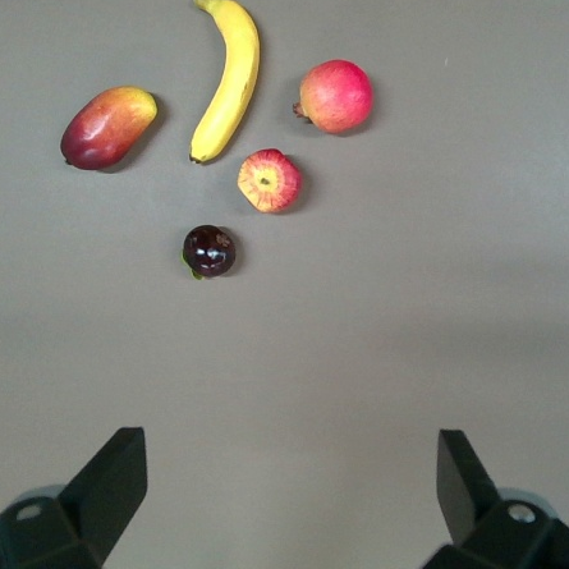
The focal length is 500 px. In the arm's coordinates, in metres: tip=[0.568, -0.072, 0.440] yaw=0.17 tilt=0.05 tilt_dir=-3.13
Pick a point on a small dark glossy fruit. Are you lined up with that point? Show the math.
Small dark glossy fruit: pixel (209, 249)
Where the gripper would land: (332, 289)
Gap right in the image: about -0.137 m
Gap up in the image: about 0.054 m
Image right, in the arm's axes = (cos(yaw), sin(yaw)) = (cos(0.17), sin(0.17)) = (0.986, 0.169)
Image up, in the arm's axes = (-sin(yaw), cos(yaw)) = (-0.169, 0.986)
Move = gap right * image right + gap up * image up = -0.137 * (0.986, 0.169) + 0.054 * (-0.169, 0.986) = (-0.144, 0.030) m
New position = tip + move = (0.568, -0.072) + (-0.144, 0.030) = (0.424, -0.042) m
Distance to move = sqrt((-0.144)^2 + 0.030^2) = 0.147 m
Lined up (within 0.02 m)? 0.147 >= 0.02, so no
